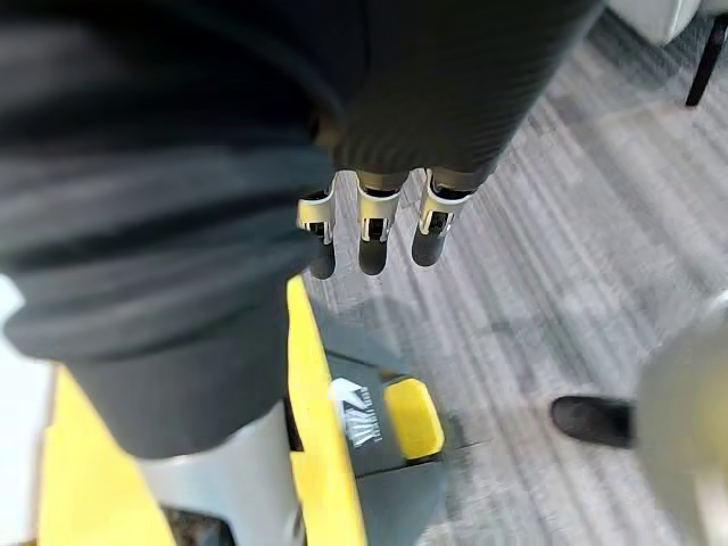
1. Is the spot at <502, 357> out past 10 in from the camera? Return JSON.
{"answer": true}
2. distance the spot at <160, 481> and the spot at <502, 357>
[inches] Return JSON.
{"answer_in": 23.6}
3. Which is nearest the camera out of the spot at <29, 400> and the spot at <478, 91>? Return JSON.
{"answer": "spot at <478, 91>"}
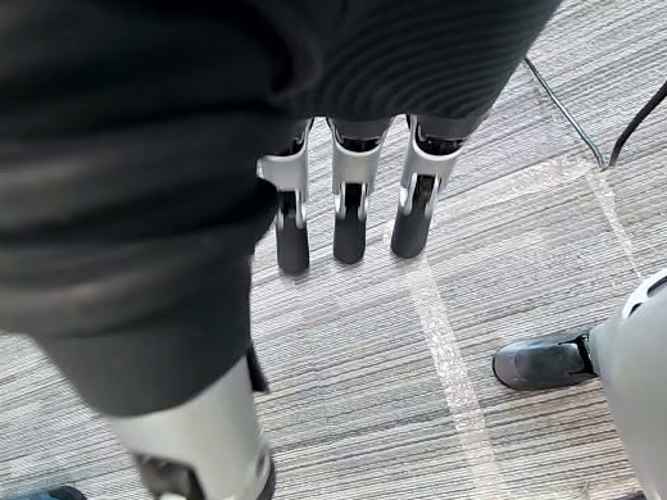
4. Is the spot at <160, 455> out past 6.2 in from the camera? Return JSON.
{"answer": false}
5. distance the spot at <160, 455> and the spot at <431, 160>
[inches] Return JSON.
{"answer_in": 3.9}
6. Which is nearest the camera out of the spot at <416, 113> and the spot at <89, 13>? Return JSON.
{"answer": "spot at <89, 13>"}
